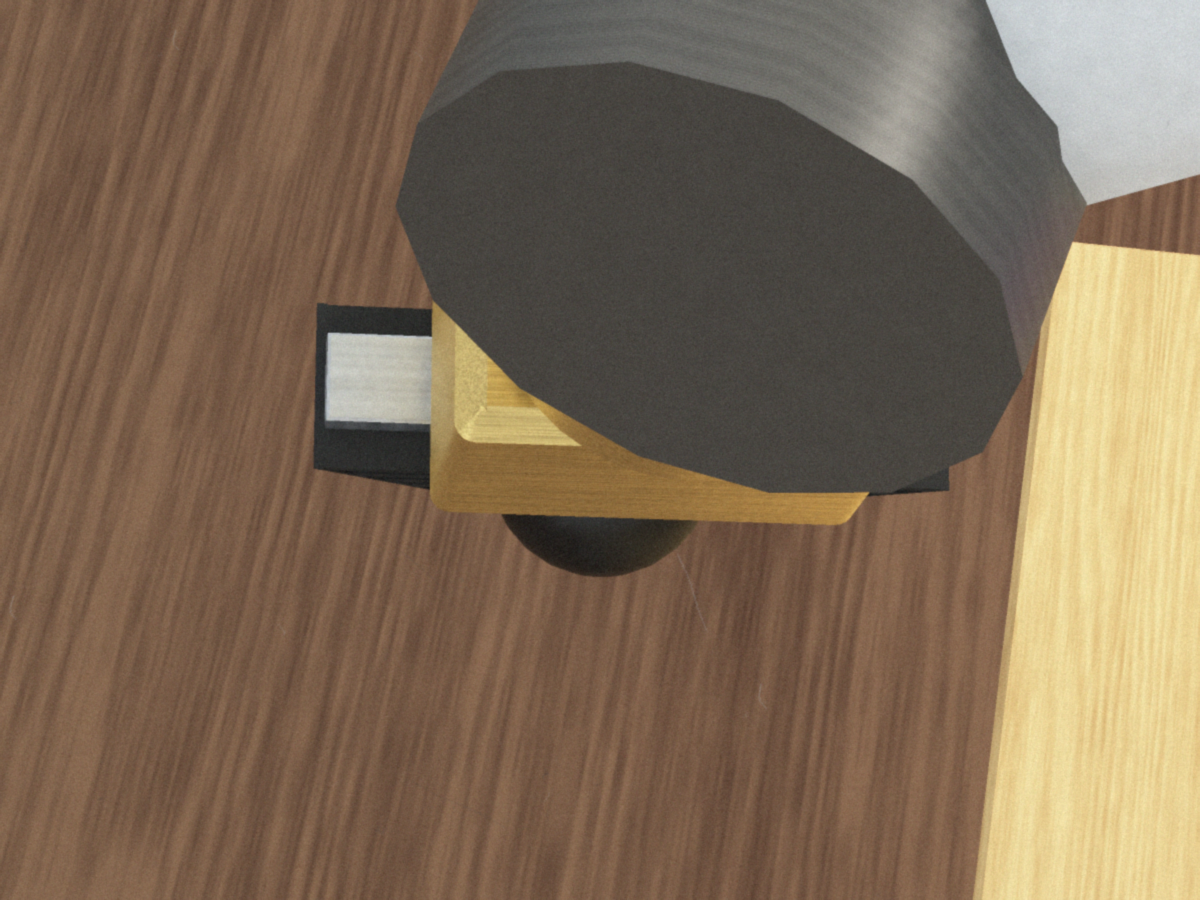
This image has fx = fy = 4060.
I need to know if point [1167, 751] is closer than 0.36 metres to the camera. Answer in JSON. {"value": false}
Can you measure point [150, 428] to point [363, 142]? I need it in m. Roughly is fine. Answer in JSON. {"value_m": 0.2}
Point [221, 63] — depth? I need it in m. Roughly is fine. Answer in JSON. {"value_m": 2.0}
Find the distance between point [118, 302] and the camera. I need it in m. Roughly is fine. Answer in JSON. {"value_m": 1.9}
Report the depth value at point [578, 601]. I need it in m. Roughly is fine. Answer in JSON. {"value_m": 1.8}
